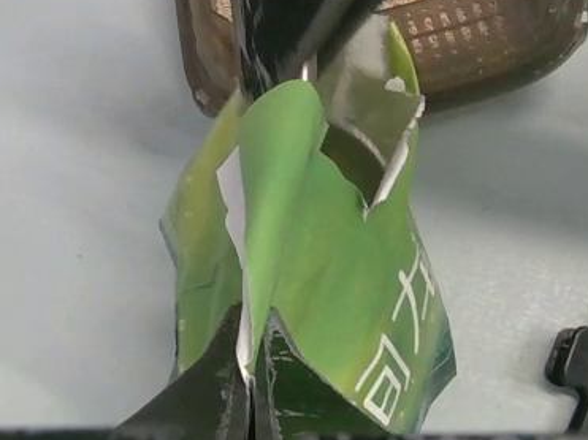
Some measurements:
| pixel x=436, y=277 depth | 0.405 m |
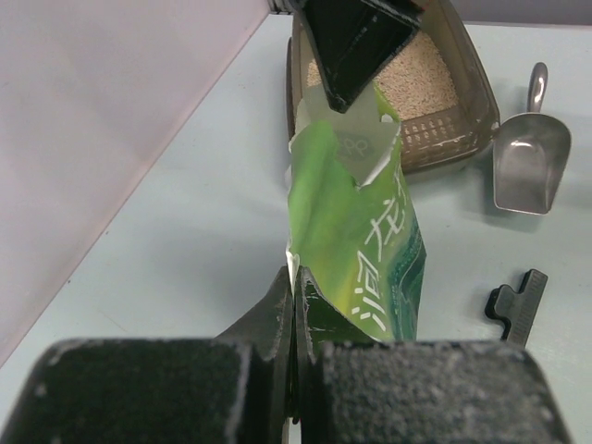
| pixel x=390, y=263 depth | 0.253 m |
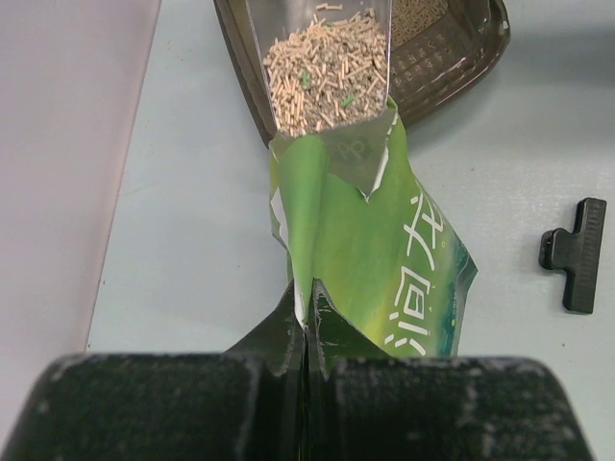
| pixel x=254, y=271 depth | 0.457 m |
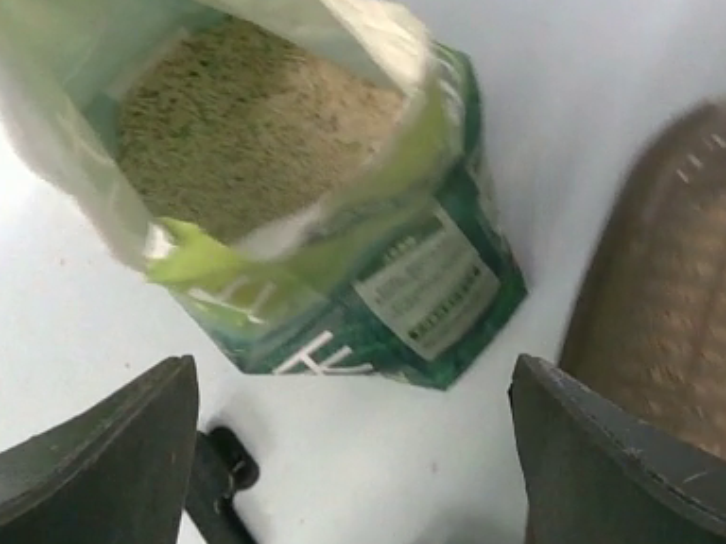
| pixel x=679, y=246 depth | 0.263 m |
